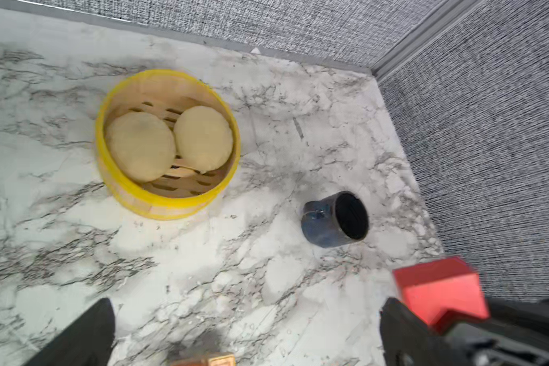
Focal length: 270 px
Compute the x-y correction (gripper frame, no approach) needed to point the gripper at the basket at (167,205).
It's 3.1 in left and 3.0 in down in the gripper's frame.
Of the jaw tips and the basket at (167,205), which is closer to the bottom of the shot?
The jaw tips are closer to the bottom edge than the basket at (167,205).
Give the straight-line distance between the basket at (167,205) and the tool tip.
I estimate 7.9 in.
